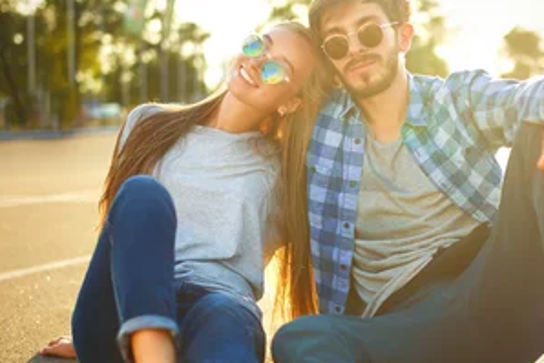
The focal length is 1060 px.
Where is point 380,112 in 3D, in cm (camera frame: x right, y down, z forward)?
(36, -23, 349)

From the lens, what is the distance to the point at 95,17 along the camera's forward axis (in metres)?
62.4

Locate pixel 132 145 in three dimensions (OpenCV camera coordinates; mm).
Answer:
(-485, -126, 3739)

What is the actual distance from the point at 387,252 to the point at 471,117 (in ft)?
1.69

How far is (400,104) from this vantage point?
3461 mm

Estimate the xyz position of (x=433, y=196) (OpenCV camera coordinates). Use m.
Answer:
(0.52, 0.05, 3.40)

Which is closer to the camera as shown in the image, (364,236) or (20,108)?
(364,236)

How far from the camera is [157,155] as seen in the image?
12.1ft

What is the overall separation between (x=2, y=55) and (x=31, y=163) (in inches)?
1532

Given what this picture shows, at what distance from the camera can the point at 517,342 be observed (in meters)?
3.18

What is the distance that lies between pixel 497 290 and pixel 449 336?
0.69ft

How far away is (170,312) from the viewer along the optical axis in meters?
2.66

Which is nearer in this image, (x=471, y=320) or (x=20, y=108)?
(x=471, y=320)

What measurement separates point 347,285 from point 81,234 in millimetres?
5122

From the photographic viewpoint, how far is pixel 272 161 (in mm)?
3692

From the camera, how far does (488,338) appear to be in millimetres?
3131

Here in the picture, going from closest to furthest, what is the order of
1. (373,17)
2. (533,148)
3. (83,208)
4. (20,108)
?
1. (533,148)
2. (373,17)
3. (83,208)
4. (20,108)

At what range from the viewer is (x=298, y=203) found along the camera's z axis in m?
3.59

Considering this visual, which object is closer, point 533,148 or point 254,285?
point 533,148

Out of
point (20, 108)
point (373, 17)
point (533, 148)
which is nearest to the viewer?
point (533, 148)

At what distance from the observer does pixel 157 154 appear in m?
3.69

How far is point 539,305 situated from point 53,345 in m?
1.90

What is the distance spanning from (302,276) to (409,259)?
1.51 ft
